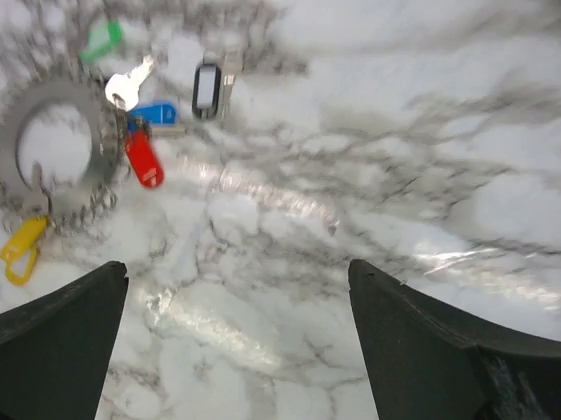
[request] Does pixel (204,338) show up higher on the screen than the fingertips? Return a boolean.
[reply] False.
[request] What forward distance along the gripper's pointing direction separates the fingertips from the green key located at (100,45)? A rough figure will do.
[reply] 26 centimetres.
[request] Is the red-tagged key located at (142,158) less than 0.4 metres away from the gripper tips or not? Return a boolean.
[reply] True
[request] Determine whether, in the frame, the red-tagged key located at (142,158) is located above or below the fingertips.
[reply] Above.
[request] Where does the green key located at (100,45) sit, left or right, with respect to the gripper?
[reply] Left.
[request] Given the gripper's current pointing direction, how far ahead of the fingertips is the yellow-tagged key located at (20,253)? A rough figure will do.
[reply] 11 centimetres.
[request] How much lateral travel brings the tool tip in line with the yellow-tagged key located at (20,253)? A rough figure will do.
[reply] Left: 18 centimetres.
